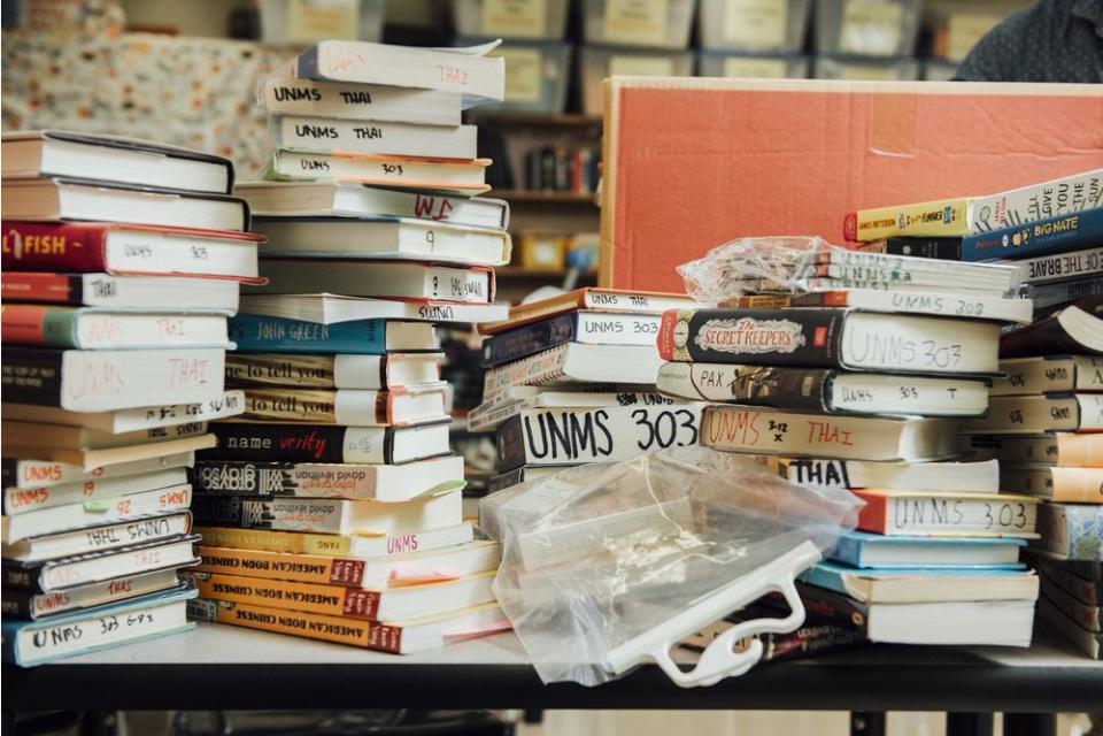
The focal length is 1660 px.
depth of the white plastic handle located at (x=717, y=610)
Use m.
=> approximately 1.16 m
depth of the plastic bag with paper inside located at (x=656, y=561)
Use m.
=> approximately 1.23 m
depth of the yellow book spine located at (x=287, y=593)
Use m.
=> approximately 1.24 m
depth of the worn book located at (x=831, y=340)
Use m.
=> approximately 1.19 m
